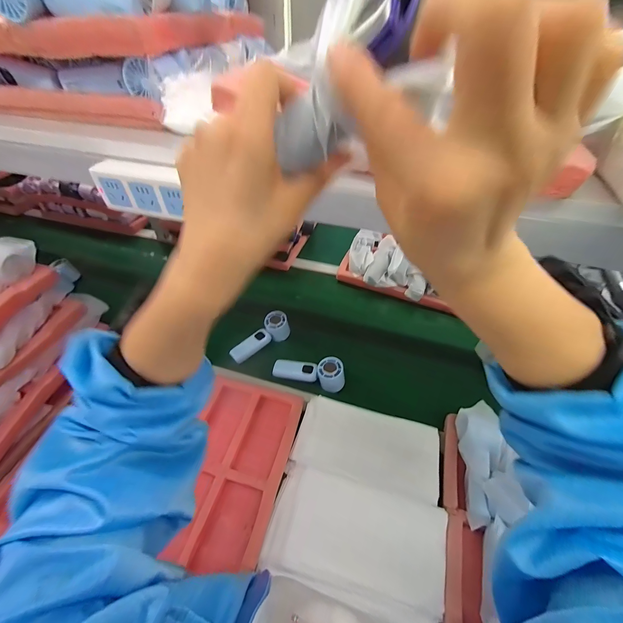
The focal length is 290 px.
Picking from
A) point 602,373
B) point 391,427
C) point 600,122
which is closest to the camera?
point 602,373

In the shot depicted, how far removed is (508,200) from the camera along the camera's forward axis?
12.3 centimetres

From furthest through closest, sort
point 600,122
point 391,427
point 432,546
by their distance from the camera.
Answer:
point 391,427 → point 432,546 → point 600,122

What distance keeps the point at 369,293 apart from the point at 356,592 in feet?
2.21

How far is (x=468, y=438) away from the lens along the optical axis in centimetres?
49.1

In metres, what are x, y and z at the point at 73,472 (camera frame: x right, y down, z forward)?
(-0.175, 0.119, 0.212)

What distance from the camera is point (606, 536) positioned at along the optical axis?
6.74 inches

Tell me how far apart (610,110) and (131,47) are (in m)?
0.47

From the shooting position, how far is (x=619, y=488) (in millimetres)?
162

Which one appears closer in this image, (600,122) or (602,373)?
(602,373)

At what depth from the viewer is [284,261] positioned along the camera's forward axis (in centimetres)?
88.4

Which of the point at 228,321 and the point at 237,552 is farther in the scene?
the point at 228,321

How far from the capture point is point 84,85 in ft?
1.27

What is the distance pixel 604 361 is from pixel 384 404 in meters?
0.60

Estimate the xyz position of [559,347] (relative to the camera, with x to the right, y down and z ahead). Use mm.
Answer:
(147, 21, 170)

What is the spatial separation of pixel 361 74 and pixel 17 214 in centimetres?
160.1

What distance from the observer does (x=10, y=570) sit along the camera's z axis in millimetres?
178

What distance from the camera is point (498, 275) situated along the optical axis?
16.4cm

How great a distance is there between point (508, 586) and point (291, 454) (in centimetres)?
34.3

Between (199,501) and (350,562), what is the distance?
0.27 meters

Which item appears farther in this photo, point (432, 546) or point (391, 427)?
point (391, 427)

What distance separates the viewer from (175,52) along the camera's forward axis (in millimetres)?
369

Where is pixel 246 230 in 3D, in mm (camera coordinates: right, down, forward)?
(-39, -49, 174)
